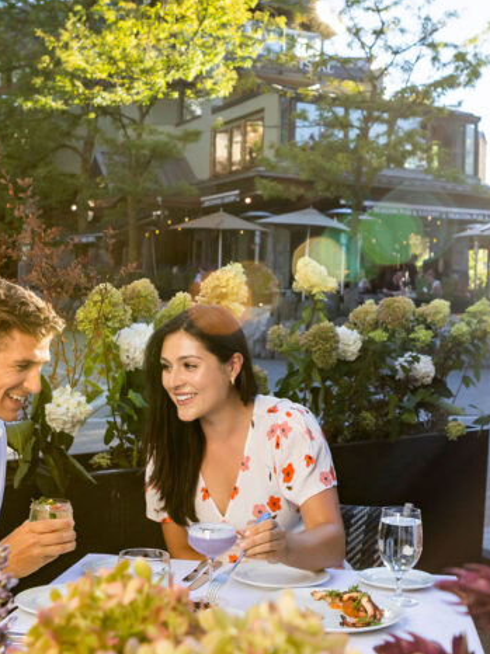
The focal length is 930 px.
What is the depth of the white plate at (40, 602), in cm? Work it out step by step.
Endpoints: (14, 602), (61, 587)
Physical span: about 11.5 cm
Apparent span = sqrt((61 - 14)^2 + (602 - 587)^2) = 49 px
Distance = focal length * physical span / apparent span = 930 * 11.5 / 49 = 218.3 cm
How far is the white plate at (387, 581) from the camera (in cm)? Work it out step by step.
Endpoints: (356, 572), (439, 579)
Physical span: about 22.0 cm
Apparent span = sqrt((439 - 356)^2 + (579 - 572)^2) = 83 px
Distance = focal length * physical span / apparent span = 930 * 22.0 / 83 = 246.5 cm
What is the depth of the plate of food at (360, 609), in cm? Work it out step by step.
Endpoints: (312, 610), (398, 604)
Physical span: about 19.4 cm
Apparent span = sqrt((398 - 312)^2 + (610 - 604)^2) = 86 px
Distance = focal length * physical span / apparent span = 930 * 19.4 / 86 = 209.8 cm
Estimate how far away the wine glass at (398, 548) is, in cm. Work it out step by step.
Endpoints: (402, 506), (402, 604)
Physical span: about 25.3 cm
Apparent span = 604 - 506 = 98 px
Distance = focal length * physical span / apparent span = 930 * 25.3 / 98 = 240.1 cm
